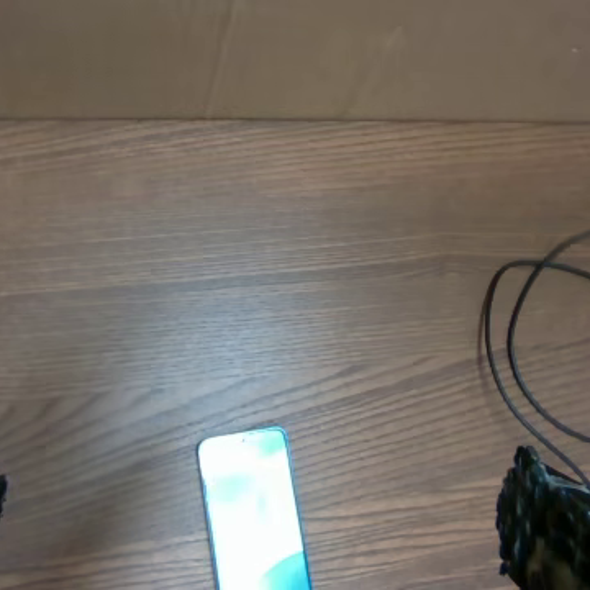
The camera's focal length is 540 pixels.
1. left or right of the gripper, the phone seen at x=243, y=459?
Easy: left.
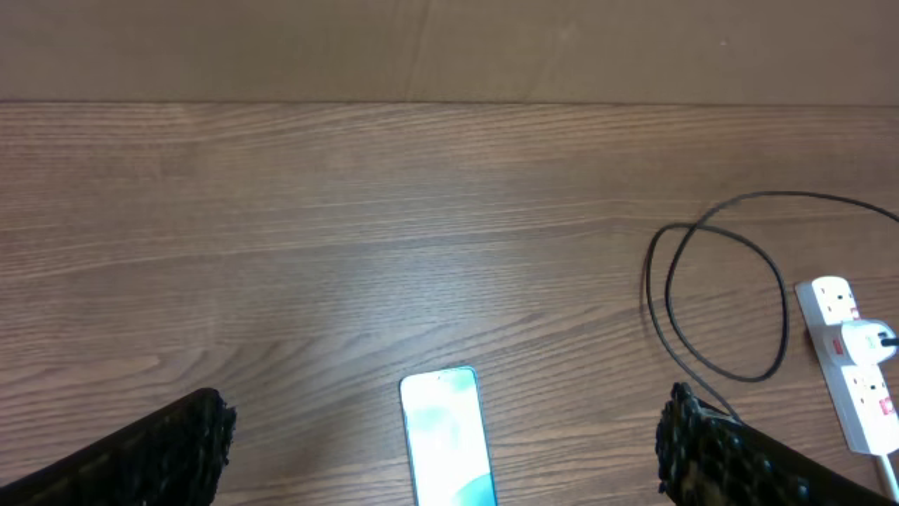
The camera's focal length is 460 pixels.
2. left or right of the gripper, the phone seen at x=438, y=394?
Easy: left.
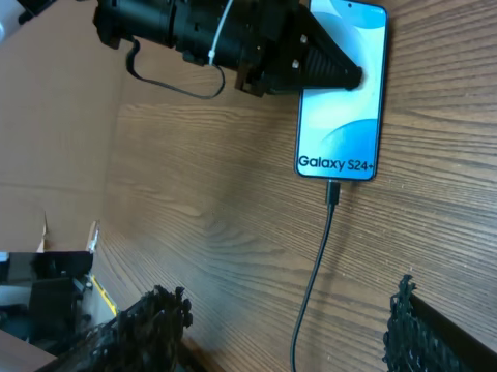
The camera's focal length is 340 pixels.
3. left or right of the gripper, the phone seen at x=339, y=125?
Easy: right.
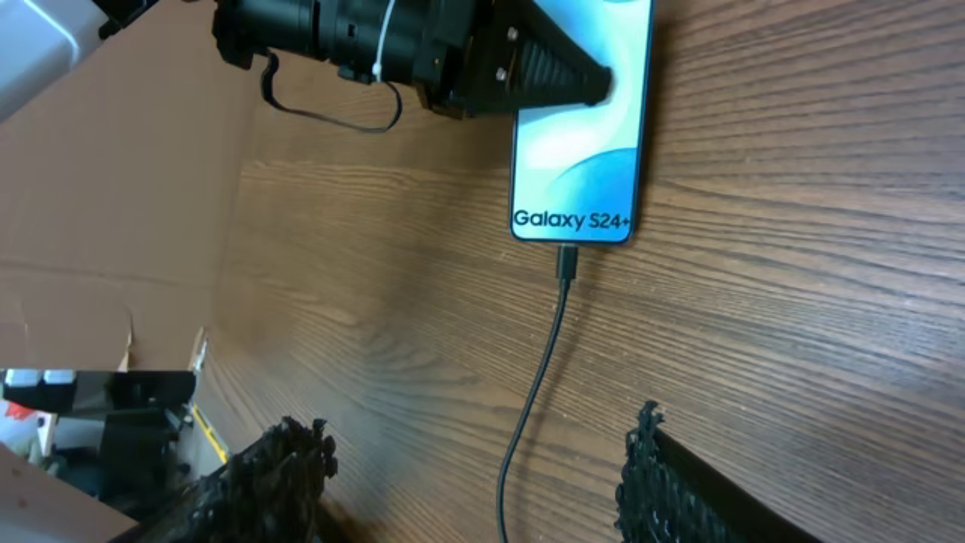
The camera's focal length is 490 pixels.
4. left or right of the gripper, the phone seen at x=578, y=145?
Easy: right.
